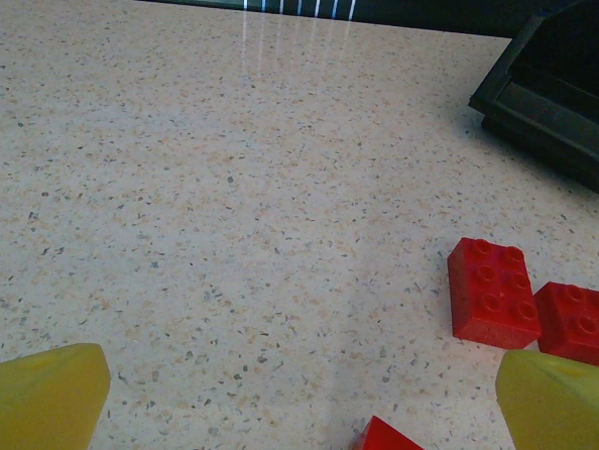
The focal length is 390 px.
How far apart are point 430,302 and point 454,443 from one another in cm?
6.3

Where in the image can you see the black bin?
(558, 96)

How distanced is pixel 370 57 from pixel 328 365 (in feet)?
0.963

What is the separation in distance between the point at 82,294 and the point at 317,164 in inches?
5.91

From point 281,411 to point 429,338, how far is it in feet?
0.249

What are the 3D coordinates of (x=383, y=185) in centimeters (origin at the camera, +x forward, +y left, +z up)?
(24.7, -5.3, 2.5)

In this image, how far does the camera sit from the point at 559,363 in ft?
0.268

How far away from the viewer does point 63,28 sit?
1.058ft

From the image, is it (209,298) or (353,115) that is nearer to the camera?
(209,298)

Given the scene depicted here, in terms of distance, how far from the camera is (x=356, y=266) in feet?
0.666

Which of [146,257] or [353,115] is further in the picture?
[353,115]

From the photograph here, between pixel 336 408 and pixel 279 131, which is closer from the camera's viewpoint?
pixel 336 408

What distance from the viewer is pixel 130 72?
29.3 centimetres

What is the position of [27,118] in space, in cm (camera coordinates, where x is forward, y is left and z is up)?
(24.4, 17.2, 6.7)

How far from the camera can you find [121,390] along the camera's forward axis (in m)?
0.150

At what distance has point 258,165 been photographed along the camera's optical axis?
0.243 meters

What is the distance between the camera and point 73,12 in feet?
1.125

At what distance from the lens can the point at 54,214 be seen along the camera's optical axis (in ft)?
0.653
